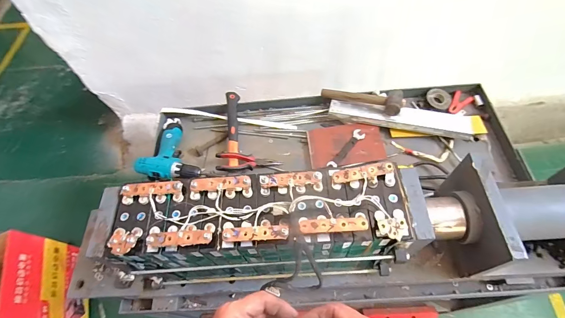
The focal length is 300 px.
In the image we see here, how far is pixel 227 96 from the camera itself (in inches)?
38.82

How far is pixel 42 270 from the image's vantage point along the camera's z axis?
1189 mm

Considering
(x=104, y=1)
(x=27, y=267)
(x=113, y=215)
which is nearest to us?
(x=113, y=215)

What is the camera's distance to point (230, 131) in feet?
3.064

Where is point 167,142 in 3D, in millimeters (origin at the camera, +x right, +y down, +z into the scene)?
(-348, -52, 924)

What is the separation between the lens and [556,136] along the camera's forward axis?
1.644 m

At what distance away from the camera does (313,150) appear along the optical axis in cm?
90.5

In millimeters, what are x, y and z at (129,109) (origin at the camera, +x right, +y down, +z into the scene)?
(-844, -271, 1681)

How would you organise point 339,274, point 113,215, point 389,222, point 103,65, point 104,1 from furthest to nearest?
point 103,65 > point 104,1 > point 339,274 > point 113,215 > point 389,222

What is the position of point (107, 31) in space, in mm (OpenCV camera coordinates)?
(-807, -585, 1398)

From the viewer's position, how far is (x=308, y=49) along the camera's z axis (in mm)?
1426

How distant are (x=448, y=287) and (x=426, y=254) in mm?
108

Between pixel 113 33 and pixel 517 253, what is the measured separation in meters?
1.660

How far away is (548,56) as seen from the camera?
1.454m

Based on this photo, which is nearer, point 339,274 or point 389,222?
point 389,222

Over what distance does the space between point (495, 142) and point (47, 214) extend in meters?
2.216

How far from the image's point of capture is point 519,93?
1560 mm

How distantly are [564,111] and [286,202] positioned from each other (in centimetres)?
186.2

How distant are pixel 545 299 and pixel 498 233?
115.4 cm

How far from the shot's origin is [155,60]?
155.5cm

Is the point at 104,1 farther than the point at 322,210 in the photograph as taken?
Yes

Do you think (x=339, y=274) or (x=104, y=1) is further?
(x=104, y=1)

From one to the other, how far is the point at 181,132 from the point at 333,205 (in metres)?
0.643
